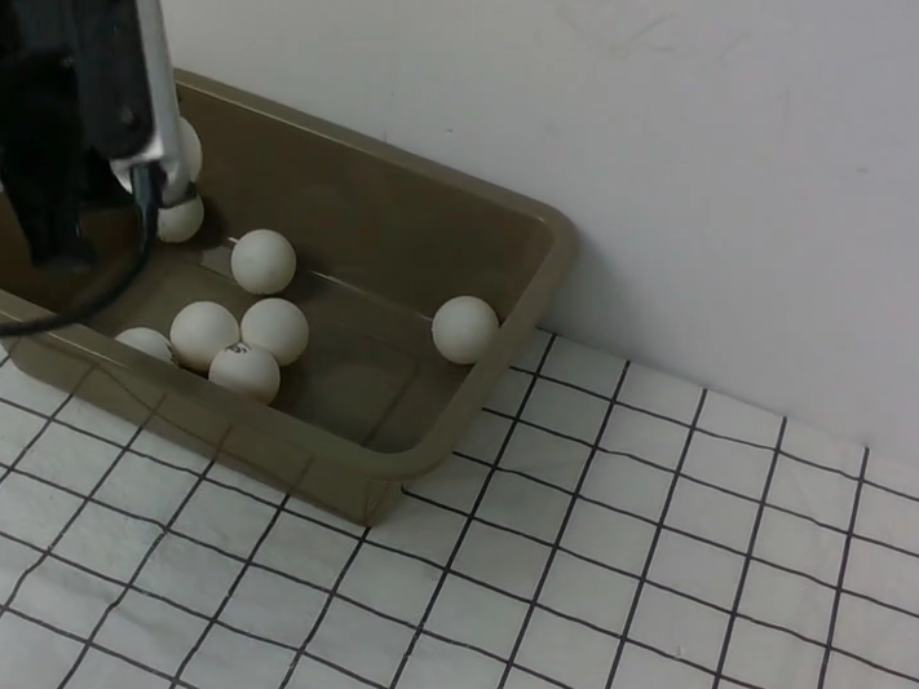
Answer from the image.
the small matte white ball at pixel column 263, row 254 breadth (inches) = 1.5
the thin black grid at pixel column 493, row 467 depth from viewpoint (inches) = 26.0
